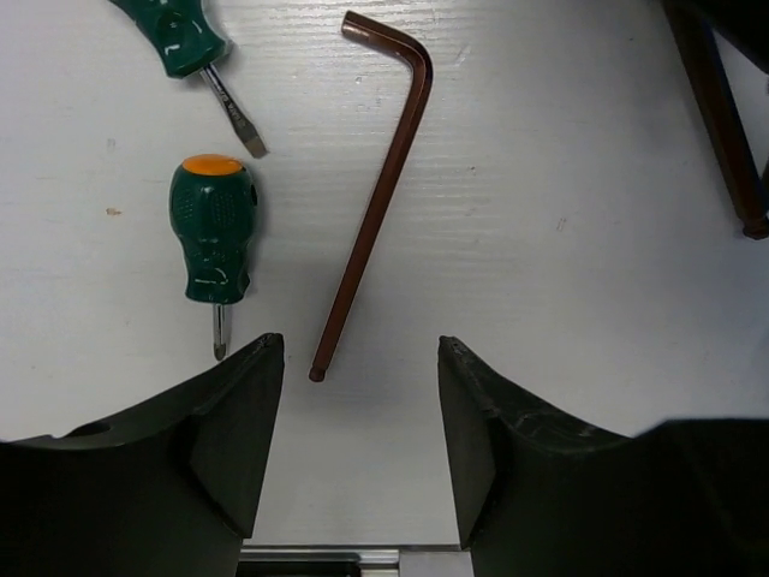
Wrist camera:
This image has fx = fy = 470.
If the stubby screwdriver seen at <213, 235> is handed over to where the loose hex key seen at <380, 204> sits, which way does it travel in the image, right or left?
right
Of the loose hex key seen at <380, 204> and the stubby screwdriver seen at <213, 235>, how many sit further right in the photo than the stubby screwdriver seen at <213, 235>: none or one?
one
